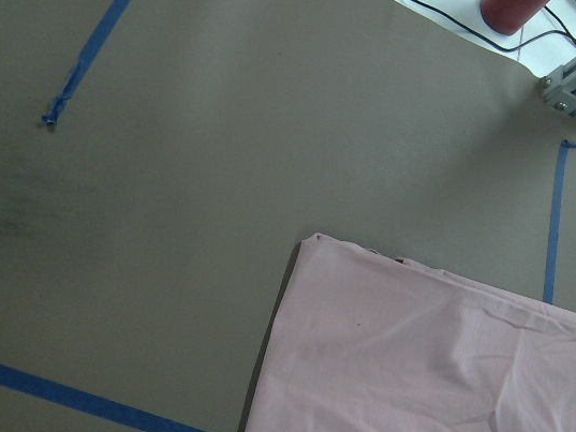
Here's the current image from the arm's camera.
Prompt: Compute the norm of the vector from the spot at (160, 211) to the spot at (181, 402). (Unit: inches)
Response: about 4.8 in

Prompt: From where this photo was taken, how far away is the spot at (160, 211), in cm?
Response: about 33.3 cm

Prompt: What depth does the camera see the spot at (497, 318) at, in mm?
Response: about 382 mm

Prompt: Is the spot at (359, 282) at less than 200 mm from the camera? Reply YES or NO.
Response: NO

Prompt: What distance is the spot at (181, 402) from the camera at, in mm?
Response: about 296 mm

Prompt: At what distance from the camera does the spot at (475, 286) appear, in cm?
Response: about 38.7 cm

